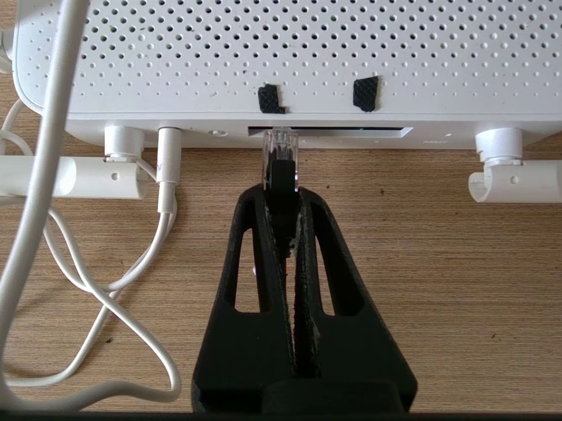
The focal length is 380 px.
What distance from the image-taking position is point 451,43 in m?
0.12

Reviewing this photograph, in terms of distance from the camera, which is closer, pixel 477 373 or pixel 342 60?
pixel 342 60

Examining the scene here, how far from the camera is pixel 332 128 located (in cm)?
13.9

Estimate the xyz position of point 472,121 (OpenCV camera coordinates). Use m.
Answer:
(0.061, -0.028, 0.126)

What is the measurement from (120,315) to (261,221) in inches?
2.83

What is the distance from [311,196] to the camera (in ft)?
0.39

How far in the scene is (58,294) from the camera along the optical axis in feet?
0.47

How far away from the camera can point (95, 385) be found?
0.459 ft

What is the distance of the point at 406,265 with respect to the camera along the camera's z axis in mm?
151

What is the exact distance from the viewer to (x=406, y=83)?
0.12 m

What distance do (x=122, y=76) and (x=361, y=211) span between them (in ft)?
0.33

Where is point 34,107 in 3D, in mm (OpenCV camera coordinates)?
(-83, -35, 120)

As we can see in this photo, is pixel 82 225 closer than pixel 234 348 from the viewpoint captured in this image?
No

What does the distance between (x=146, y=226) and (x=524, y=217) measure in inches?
5.87

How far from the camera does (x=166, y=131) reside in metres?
0.13

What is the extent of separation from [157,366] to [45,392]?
0.05 m

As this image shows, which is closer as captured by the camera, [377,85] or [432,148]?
[377,85]
